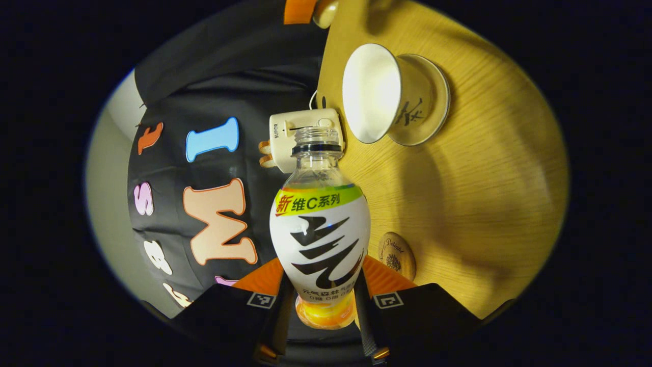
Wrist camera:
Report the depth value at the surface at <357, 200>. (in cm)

9cm

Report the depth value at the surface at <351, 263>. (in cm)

8cm

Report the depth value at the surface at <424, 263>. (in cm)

15cm

